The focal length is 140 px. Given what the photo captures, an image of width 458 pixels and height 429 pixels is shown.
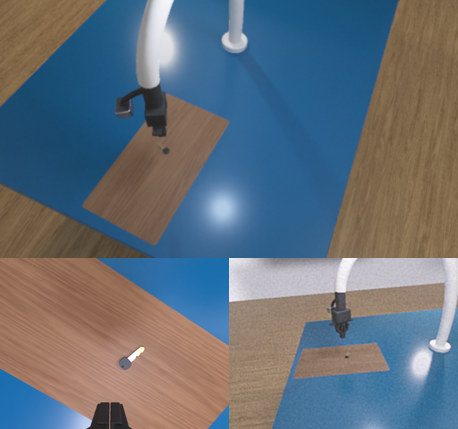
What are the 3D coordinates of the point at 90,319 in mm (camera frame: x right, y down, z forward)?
(-36, -36, 217)

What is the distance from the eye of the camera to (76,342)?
22.4 centimetres

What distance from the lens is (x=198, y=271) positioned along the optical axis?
0.661 feet

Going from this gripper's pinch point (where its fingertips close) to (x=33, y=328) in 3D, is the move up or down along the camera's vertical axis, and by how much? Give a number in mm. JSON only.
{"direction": "up", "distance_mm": 77}

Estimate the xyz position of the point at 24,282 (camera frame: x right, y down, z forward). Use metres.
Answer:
(-0.131, -0.090, 0.210)

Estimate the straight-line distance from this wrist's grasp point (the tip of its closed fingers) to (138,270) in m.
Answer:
0.187

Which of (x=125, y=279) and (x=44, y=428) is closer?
(x=125, y=279)

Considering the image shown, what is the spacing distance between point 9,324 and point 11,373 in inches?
3.13

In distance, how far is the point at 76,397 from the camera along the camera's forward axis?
0.241 m

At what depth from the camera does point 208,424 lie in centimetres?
24.3

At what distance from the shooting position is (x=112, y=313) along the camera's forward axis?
0.704ft

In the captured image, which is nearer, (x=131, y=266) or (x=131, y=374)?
(x=131, y=266)

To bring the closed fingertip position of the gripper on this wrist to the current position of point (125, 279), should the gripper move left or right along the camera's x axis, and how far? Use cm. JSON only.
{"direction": "right", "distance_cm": 2.0}

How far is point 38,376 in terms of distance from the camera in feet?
0.774

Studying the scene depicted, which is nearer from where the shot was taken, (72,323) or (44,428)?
(72,323)

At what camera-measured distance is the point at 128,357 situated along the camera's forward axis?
0.224 m

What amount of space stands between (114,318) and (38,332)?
4.68 inches

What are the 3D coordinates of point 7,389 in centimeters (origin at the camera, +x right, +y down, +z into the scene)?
(-17.9, 7.8, 24.2)

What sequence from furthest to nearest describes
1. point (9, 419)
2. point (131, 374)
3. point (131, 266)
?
point (9, 419)
point (131, 374)
point (131, 266)

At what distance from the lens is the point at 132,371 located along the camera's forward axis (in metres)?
0.230

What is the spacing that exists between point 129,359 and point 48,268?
17.6 cm

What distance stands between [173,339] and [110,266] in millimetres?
141

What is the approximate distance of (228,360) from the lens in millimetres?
222

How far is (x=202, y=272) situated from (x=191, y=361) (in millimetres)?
129

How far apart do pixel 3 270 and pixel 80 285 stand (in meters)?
0.114

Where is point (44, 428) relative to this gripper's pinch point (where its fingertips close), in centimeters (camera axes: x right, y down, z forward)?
(-12.0, 9.7, 14.5)

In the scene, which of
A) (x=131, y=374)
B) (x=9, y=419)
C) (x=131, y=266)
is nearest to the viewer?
(x=131, y=266)
